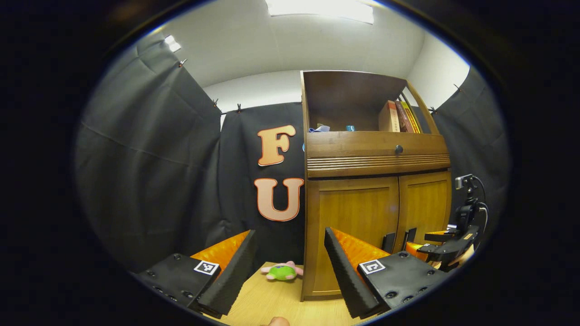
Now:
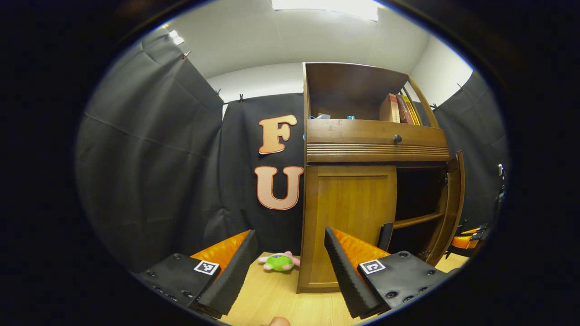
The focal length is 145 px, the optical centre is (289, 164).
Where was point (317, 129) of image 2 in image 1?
[318, 142]
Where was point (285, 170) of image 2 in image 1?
[285, 182]
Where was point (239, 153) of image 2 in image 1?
[239, 165]
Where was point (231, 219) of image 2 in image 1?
[232, 231]
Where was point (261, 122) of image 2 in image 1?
[259, 133]
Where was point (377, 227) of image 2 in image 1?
[379, 238]
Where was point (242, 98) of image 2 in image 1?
[240, 108]
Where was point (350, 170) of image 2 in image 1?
[352, 184]
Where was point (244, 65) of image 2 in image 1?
[241, 74]
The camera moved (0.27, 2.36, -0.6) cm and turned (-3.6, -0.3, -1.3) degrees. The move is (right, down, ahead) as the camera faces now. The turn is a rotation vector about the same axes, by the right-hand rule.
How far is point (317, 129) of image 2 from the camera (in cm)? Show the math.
Match in image 1: (318, 142)
Lens distortion: too large to triangulate
Depth: about 41.6 cm
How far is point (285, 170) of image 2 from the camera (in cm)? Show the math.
Match in image 1: (285, 182)
Lens distortion: small
Corrected for the turn = (285, 182) rotated by (3.6, 0.3, 1.3) degrees = (285, 173)
Parallax in y = 173 - 170 = 3 px, too small to triangulate
Depth: about 96.1 cm
